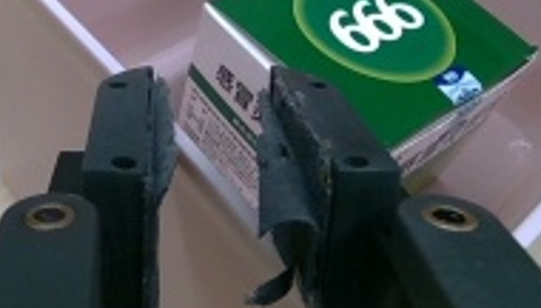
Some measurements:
| camera-nearest of the spot at pixel (72, 98) and the spot at pixel (374, 89) | the spot at pixel (72, 98) |
| the spot at pixel (146, 166) depth | 0.074m |
| 3D dist the spot at pixel (374, 89) to the spot at pixel (1, 144) | 0.126m |
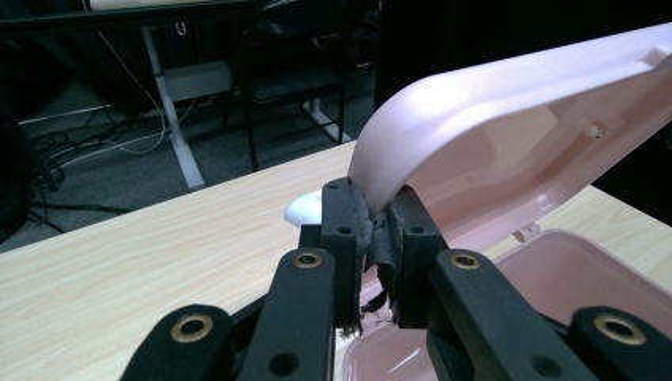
| camera-nearest of the spot at pixel (190, 127) and the spot at pixel (593, 107) | the spot at pixel (593, 107) |
| the spot at pixel (636, 113) depth | 0.204m |
| 3D dist the spot at pixel (257, 48) to the spot at pixel (190, 127) | 0.873m |
